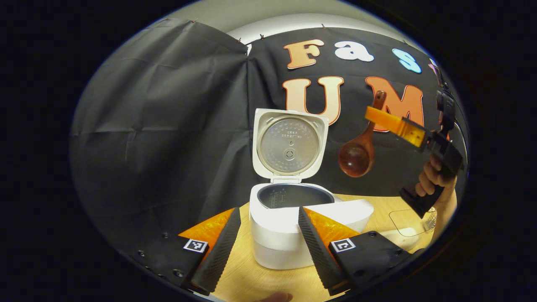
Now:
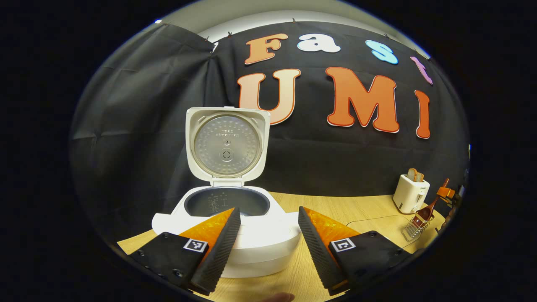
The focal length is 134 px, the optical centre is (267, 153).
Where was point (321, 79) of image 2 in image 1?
[361, 88]
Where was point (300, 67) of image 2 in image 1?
[342, 75]
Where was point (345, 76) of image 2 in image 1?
[382, 85]
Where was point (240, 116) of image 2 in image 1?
[304, 120]
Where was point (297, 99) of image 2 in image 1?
[342, 106]
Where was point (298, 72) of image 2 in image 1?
[341, 80]
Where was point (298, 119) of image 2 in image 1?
[343, 124]
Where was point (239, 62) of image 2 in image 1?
[281, 66]
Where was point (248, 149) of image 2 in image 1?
[308, 149]
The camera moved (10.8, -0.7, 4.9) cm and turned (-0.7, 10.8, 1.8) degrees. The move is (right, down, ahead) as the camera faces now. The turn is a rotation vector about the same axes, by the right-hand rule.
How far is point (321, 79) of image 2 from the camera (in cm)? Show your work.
Match in image 1: (361, 88)
Lens distortion: too large to triangulate
Depth by eye ≈ 46.7 cm
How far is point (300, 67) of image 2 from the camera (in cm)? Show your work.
Match in image 1: (342, 75)
Lens distortion: too large to triangulate
Depth by eye ≈ 48.8 cm
